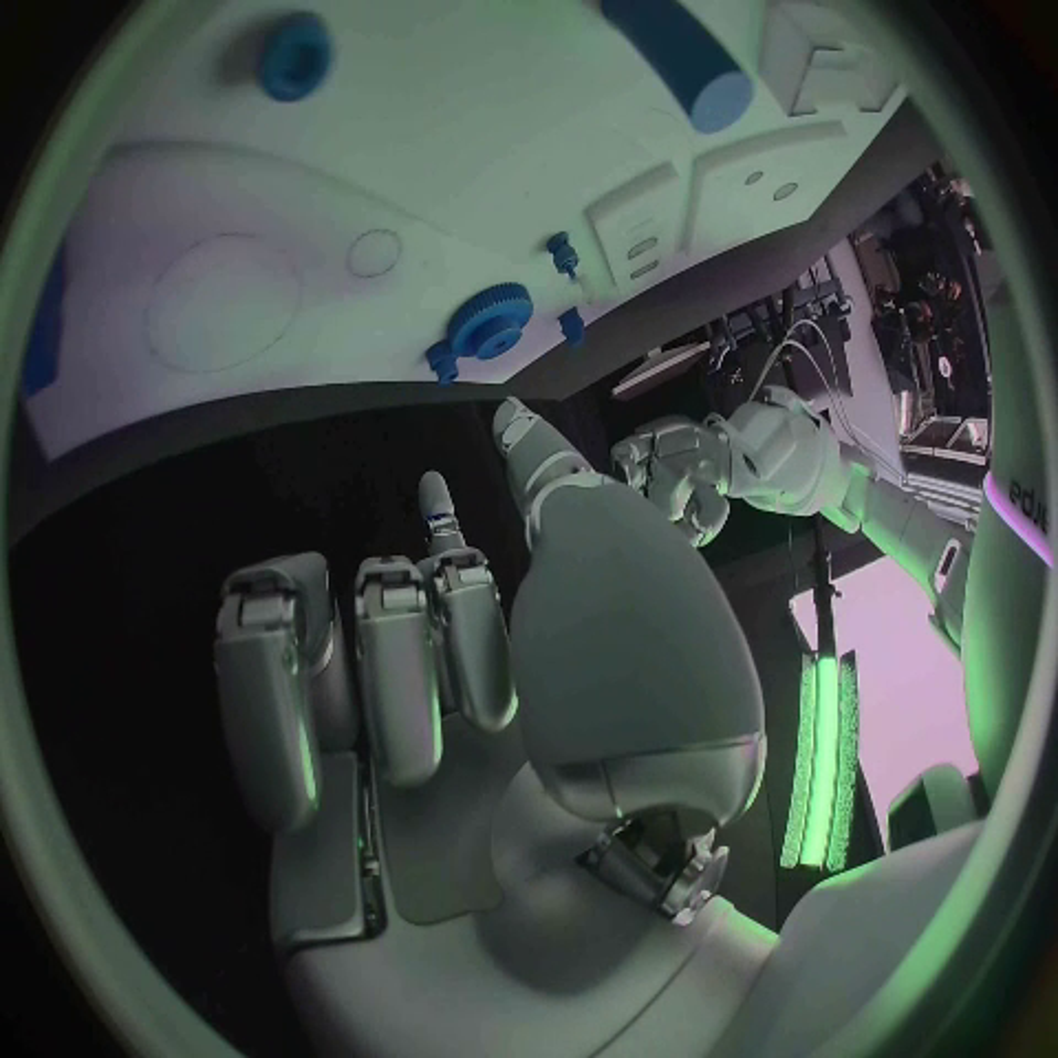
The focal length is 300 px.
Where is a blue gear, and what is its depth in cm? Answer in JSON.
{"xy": [483, 329], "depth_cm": 17.2}
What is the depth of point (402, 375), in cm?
20.5
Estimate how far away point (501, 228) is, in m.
0.11
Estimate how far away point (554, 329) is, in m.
0.26
